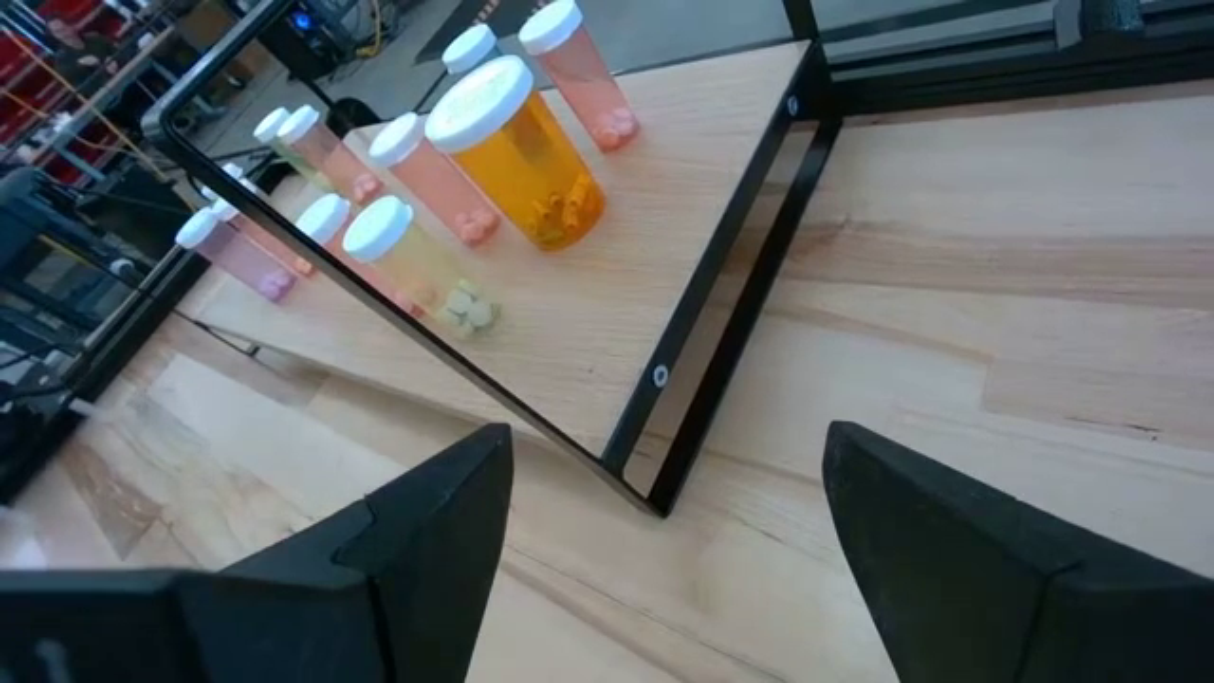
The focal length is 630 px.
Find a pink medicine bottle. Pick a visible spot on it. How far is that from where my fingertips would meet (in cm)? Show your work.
Where the fingertips would meet: pixel (664, 447), depth ~ 10.9 cm
Pink medicine bottle: pixel (406, 154), depth ~ 23.6 cm
Ahead = object depth - fingertip depth = 23.6 - 10.9 = 12.7 cm
Right of the fingertips ~ -8.5 cm
Down from the fingertips ~ -8.9 cm
Distance = sqrt(ahead**2 + right**2 + down**2) = sqrt(12.7**2 + (-8.5)**2 + (-8.9)**2) = 17.7 cm
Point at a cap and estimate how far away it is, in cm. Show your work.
Pixel: (482, 101)
Opposite edges: (435, 143), (524, 66)
Size in the image = sqrt((524 - 435)**2 + (143 - 66)**2) = 118 px
True size ~ 3.8 cm
Distance = focal length * true size / size in the image = 630 * 3.8 / 118 = 20.3 cm
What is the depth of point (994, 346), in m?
0.193
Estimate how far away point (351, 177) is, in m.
0.354
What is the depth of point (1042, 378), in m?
0.181
